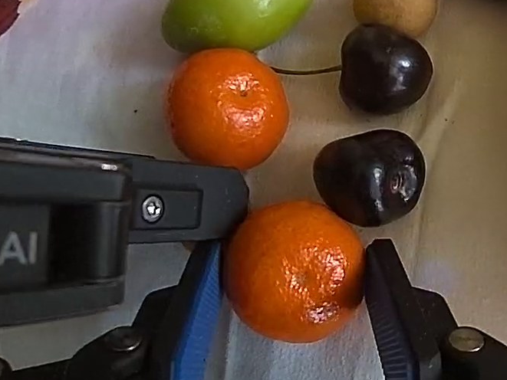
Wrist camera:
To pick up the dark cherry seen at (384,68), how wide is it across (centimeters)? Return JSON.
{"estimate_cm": 3}
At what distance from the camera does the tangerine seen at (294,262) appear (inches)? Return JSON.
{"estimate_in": 4}
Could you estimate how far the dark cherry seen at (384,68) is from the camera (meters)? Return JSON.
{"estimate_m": 0.13}
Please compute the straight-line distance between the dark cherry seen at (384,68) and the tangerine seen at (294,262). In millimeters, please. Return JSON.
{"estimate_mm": 60}
